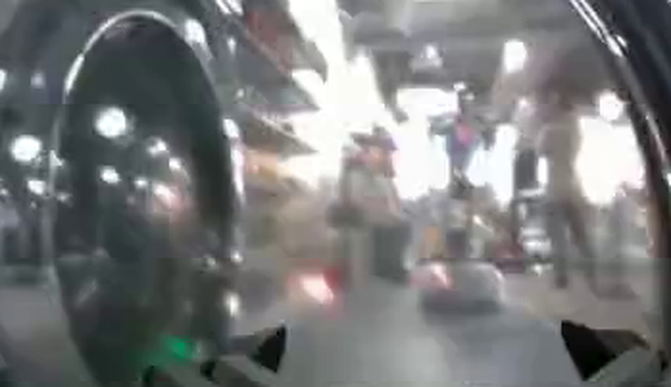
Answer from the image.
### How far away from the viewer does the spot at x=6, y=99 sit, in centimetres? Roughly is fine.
49

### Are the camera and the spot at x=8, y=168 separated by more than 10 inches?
yes

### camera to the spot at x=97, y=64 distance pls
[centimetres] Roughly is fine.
60

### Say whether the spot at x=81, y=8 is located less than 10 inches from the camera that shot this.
no

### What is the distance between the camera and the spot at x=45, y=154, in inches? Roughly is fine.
21

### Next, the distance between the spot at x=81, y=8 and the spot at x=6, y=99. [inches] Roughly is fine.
5

